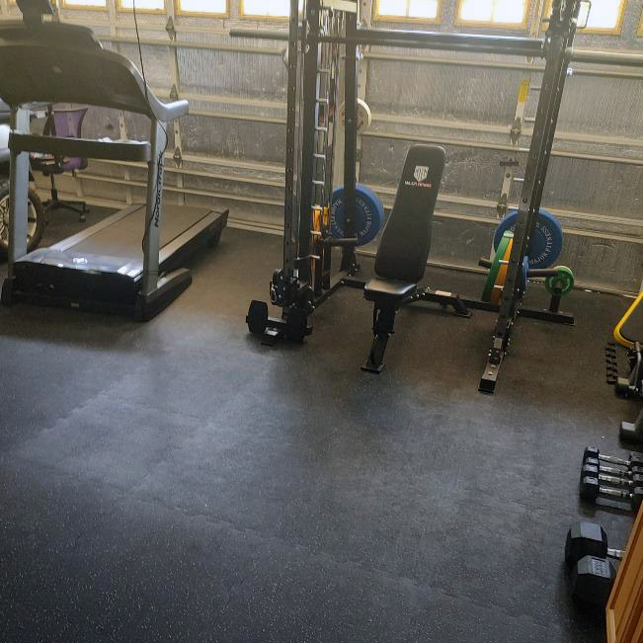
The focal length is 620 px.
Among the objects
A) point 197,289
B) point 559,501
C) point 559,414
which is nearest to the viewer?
point 559,501

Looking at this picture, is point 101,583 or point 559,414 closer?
point 101,583

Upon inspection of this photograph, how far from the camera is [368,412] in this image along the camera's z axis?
323cm

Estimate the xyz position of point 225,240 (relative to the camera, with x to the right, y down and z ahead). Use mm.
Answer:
(-906, -766, 5895)

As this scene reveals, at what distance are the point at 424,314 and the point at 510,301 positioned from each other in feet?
3.12

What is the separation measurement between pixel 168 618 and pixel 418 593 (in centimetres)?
84

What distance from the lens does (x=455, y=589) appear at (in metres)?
2.17

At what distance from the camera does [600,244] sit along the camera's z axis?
5.03 meters

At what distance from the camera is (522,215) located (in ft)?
10.9

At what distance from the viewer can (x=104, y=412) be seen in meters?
3.11

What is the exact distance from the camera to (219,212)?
5691 millimetres

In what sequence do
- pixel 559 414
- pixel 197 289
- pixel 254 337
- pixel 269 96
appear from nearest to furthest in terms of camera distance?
pixel 559 414
pixel 254 337
pixel 197 289
pixel 269 96

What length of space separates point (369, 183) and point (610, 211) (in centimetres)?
198

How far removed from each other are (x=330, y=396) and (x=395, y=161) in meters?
2.75

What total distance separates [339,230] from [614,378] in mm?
2117

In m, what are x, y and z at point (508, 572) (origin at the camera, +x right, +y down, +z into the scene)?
(0.68, 0.91, 2.26)

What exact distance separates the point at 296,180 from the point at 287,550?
220cm

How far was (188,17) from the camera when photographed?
5.64 metres

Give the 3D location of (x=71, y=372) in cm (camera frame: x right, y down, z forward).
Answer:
(-139, 29, 346)

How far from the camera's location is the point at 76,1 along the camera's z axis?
5.98m

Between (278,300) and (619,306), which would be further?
(619,306)

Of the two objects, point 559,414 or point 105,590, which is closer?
point 105,590

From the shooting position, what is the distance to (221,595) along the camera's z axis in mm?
2107
